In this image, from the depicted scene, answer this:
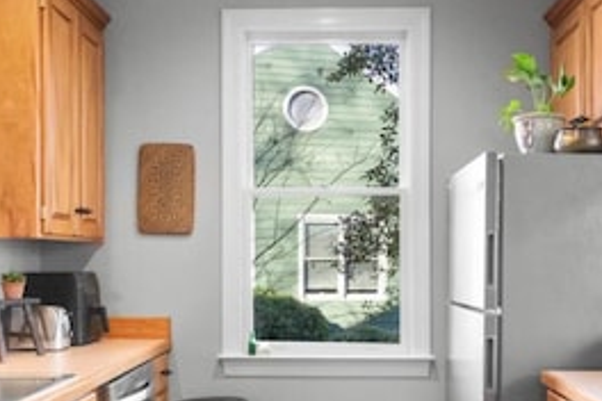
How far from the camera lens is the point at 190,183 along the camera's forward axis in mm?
3764

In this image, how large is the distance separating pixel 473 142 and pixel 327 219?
754 mm

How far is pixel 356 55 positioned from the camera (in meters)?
3.89

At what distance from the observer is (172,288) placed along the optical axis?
12.3 ft

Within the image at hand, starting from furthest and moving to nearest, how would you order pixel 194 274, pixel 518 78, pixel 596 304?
pixel 194 274, pixel 518 78, pixel 596 304

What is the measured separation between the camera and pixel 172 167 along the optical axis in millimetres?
3771

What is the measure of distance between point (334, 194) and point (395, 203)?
29cm

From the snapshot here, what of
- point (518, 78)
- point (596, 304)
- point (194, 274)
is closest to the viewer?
point (596, 304)

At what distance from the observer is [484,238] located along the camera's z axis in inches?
107

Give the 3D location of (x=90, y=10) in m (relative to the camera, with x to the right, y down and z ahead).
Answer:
(-0.88, -0.78, 3.56)

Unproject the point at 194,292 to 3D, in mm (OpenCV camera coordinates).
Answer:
(-481, 427, 3739)

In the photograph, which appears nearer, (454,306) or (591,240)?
(591,240)

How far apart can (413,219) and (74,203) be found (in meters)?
1.47

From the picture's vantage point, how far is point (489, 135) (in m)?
3.71

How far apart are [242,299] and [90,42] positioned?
1.29 m

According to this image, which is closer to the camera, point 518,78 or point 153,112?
point 518,78

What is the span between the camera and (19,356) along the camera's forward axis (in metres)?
2.98

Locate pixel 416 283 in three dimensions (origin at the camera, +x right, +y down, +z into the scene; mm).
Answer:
(526, 382, 3695)

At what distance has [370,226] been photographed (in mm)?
3827

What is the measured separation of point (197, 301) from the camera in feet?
12.2

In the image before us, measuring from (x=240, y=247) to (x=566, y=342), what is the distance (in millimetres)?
1639

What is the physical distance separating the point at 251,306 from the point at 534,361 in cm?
155
